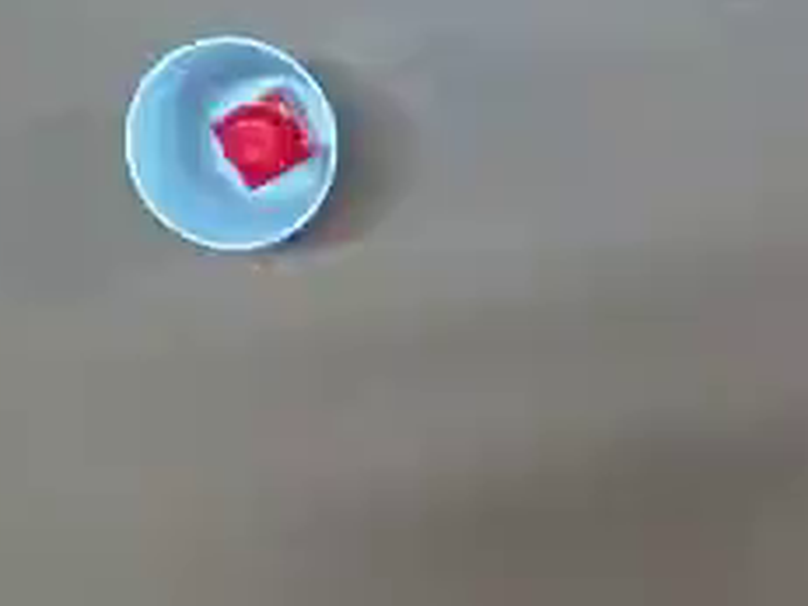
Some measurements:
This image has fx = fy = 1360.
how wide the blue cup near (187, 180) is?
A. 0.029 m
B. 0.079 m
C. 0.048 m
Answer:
B. 0.079 m
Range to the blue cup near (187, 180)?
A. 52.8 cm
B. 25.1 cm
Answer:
A. 52.8 cm
